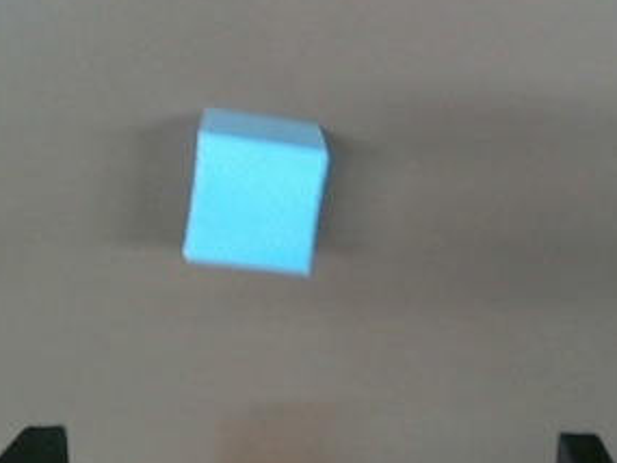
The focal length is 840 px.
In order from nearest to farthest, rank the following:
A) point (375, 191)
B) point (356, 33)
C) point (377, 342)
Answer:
point (356, 33) < point (375, 191) < point (377, 342)

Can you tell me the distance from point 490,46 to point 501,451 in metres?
0.245

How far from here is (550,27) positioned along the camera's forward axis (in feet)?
1.421

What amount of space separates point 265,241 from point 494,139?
0.142 m

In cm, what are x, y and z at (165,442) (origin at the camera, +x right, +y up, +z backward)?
(-8.0, -11.9, -49.8)

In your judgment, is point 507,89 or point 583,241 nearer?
point 507,89

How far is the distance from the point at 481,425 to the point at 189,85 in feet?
0.864

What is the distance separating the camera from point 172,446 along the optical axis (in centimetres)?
49.9

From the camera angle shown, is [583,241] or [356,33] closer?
[356,33]

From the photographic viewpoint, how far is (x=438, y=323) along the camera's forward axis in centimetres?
48.5

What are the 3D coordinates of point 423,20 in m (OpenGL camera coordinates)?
(0.060, 0.111, -0.428)

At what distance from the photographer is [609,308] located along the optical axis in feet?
1.603

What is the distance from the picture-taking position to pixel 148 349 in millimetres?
479

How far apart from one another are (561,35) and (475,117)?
6.4 centimetres

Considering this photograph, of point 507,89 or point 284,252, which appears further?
point 507,89

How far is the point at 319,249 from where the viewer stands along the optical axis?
1.530ft

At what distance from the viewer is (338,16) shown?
42.5 centimetres

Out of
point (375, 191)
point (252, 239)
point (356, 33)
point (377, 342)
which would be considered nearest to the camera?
point (252, 239)

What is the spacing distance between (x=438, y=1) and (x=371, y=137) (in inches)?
3.17

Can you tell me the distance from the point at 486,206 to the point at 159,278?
0.183 meters

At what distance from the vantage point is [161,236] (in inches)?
18.04

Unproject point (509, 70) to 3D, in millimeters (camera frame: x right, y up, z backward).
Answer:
(109, 87, -439)

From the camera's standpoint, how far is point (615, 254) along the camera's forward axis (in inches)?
18.83
